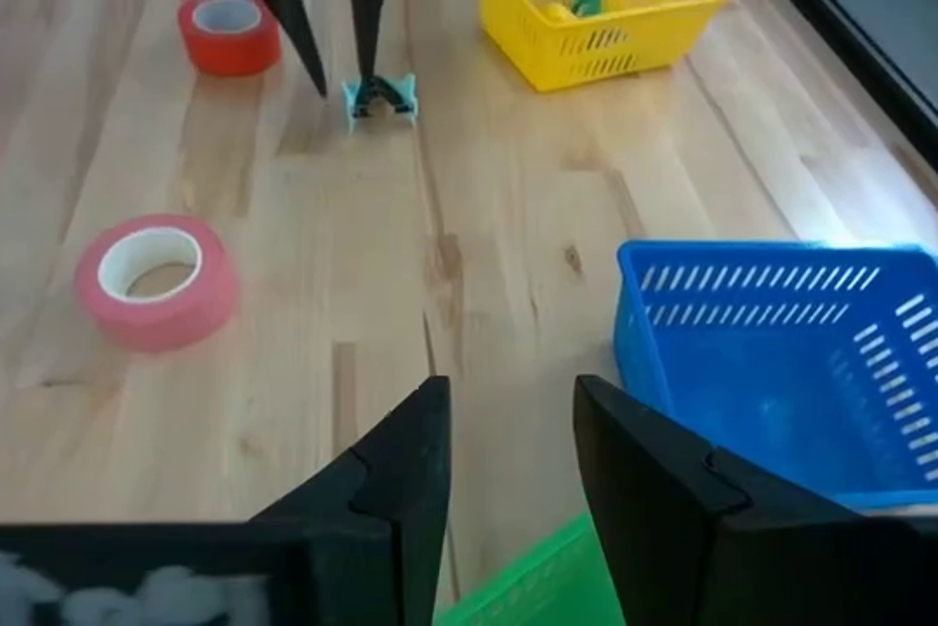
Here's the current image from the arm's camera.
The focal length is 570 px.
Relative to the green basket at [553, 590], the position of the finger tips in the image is higher.
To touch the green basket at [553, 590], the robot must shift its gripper 0.017 m to the right, 0.102 m down and 0.052 m forward.
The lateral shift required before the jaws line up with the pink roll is 0.143 m to the left.
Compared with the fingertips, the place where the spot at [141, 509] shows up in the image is lower.
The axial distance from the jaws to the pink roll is 0.125 m.
